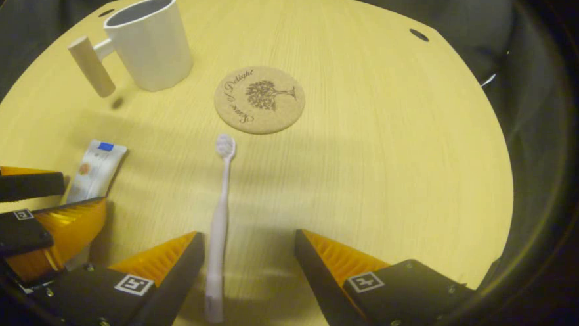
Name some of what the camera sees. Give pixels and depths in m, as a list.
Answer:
- pale wood desktop (388, 173): 0.195 m
- cork coaster (259, 99): 0.210 m
- toothbrush (221, 213): 0.159 m
- white cup (151, 46): 0.140 m

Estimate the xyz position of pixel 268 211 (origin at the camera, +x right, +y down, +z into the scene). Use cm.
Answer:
(-1.6, 4.4, 16.7)

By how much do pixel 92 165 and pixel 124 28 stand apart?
5.93 inches

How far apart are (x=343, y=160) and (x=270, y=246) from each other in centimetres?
10.5

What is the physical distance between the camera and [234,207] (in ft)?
0.540

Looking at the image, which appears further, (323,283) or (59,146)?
(59,146)

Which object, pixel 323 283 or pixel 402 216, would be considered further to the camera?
pixel 402 216

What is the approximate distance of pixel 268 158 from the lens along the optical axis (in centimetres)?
18.6

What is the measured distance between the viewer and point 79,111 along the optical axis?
0.173 m

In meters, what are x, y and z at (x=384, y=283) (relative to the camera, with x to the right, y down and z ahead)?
(0.045, 0.059, 0.074)

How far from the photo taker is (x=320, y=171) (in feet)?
0.615

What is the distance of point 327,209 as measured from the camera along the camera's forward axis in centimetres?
17.5

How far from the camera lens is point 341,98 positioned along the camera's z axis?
0.226 m

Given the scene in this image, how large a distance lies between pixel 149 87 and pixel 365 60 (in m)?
0.283

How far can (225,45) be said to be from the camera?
0.808 feet

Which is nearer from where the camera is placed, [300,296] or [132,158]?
[300,296]

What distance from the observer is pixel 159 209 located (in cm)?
15.2
